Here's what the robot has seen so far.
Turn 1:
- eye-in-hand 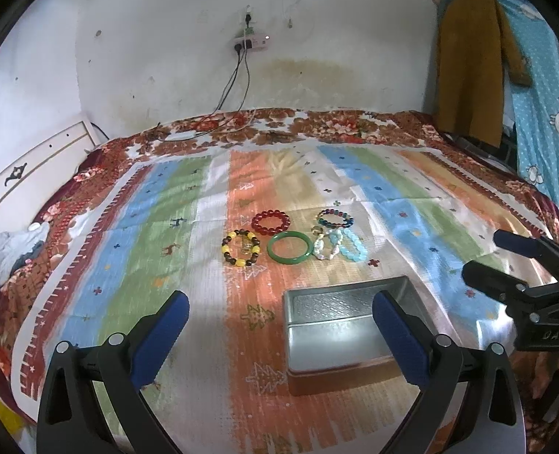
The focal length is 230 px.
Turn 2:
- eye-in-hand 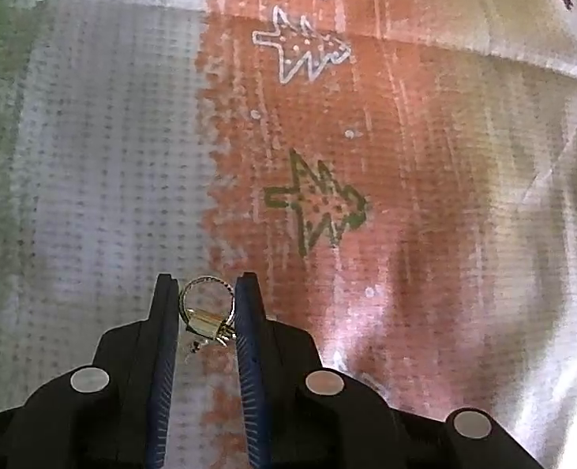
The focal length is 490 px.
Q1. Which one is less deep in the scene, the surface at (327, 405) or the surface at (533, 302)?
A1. the surface at (327, 405)

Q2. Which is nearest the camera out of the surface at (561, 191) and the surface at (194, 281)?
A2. the surface at (194, 281)

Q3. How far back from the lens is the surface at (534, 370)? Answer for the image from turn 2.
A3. 19 centimeters

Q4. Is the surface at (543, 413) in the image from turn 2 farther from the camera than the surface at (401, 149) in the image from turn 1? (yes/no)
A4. no

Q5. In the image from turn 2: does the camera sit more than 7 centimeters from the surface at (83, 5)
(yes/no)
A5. yes

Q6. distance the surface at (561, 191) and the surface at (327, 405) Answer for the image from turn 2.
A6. 20 centimeters

